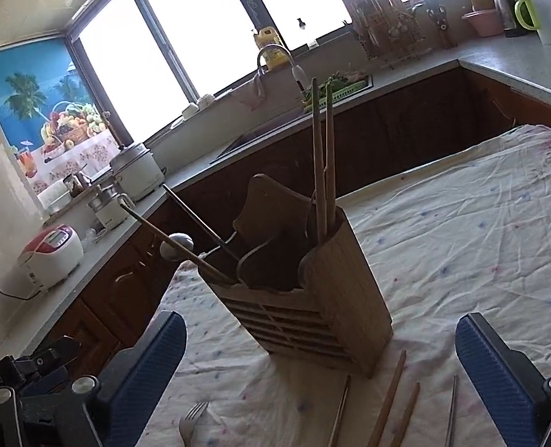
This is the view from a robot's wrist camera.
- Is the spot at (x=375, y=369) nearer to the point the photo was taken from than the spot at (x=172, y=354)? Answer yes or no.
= No
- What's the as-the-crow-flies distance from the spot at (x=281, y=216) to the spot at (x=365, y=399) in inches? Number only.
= 7
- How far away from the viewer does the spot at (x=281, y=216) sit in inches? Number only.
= 12
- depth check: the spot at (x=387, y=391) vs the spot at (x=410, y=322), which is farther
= spot at (x=410, y=322)
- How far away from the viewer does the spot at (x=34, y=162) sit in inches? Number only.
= 64
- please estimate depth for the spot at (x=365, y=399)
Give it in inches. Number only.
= 10
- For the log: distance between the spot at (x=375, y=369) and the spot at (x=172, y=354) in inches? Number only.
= 9
